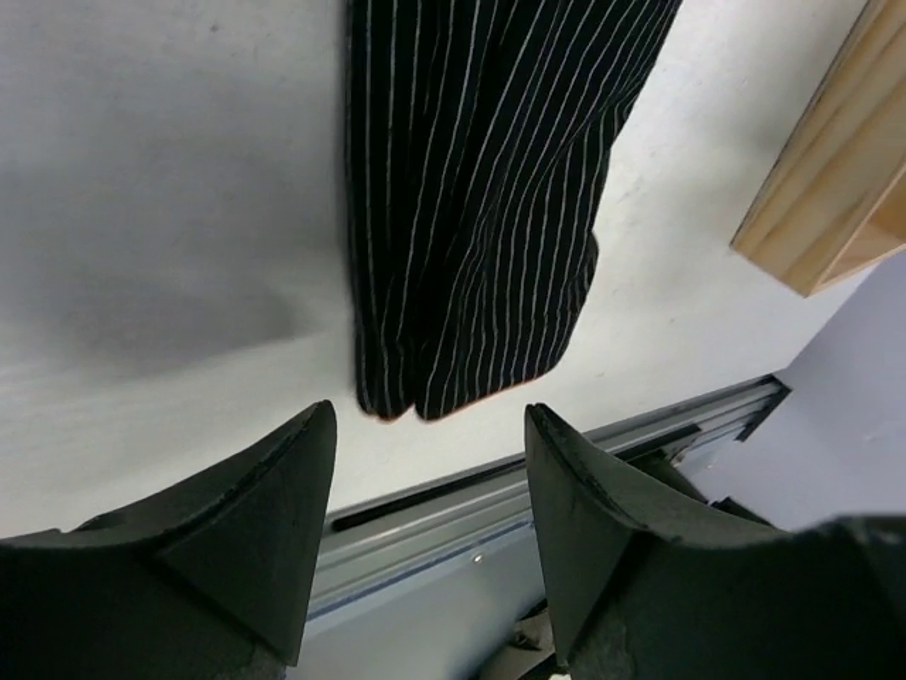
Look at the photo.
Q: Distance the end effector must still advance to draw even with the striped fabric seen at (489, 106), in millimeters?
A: 47 mm
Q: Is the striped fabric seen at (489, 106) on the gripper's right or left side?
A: Right
